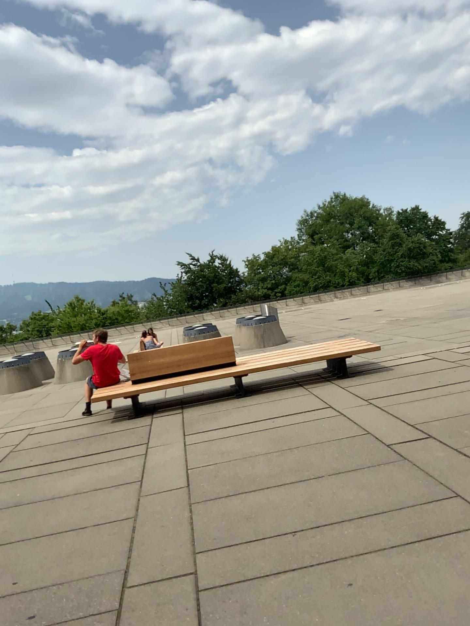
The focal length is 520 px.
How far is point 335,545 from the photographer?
9.55ft

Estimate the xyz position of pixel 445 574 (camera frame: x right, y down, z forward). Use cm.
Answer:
(100, 126, 248)

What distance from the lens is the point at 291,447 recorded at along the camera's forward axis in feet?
15.3

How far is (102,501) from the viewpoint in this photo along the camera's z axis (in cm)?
409

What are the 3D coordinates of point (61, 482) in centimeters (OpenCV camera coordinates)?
(-157, 154, 468)

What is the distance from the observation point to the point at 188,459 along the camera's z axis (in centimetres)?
478

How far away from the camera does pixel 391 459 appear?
4020mm

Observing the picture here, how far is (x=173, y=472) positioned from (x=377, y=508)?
6.22ft

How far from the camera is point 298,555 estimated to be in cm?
287

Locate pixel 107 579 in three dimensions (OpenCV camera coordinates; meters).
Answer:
(-0.72, 1.51, 2.93)

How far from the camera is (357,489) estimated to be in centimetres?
360

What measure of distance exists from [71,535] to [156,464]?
4.16ft

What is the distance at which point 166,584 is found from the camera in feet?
9.14

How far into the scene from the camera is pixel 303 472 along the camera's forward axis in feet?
13.3
